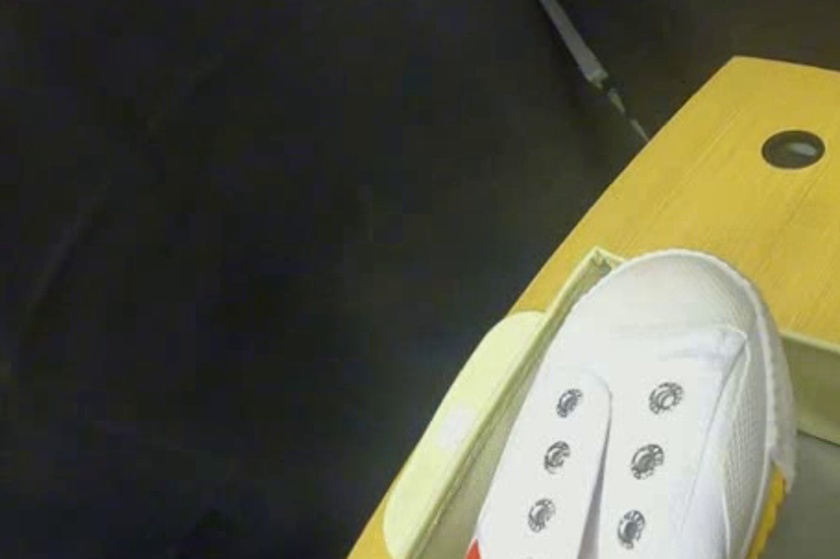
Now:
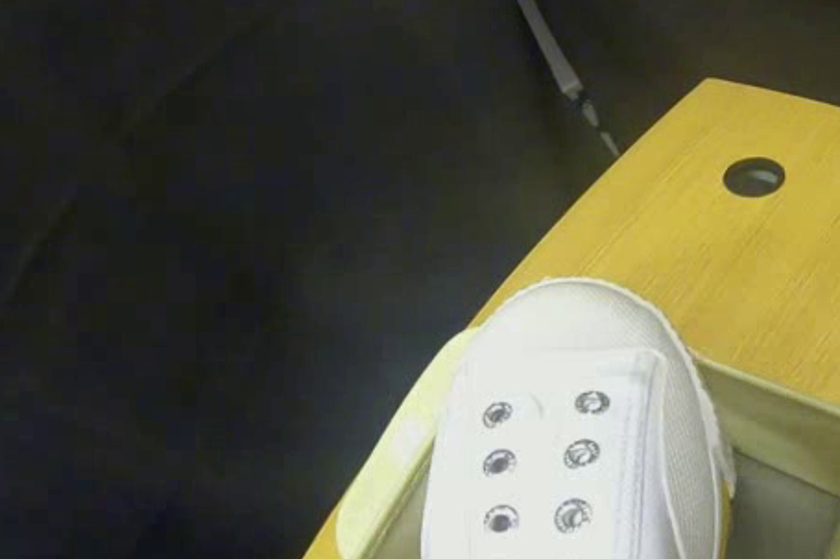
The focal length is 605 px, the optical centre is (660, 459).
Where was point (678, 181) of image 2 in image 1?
[716, 157]
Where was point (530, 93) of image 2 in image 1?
[554, 82]
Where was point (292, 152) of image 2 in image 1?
[316, 149]
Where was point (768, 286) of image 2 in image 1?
[818, 257]
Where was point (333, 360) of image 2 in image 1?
[372, 357]
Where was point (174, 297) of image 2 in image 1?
[205, 300]
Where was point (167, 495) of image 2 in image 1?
[207, 499]
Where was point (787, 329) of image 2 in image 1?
out of view
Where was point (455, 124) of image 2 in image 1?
[480, 115]
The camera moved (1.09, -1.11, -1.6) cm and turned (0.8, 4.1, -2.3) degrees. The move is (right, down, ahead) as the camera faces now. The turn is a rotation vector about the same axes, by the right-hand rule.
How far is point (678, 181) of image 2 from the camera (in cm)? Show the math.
Same point in image 1: (716, 157)
Lens distortion: too large to triangulate
Depth ≈ 52.3 cm
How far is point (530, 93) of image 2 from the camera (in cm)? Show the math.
Same point in image 1: (554, 82)
Lens distortion: too large to triangulate
Depth ≈ 73.4 cm
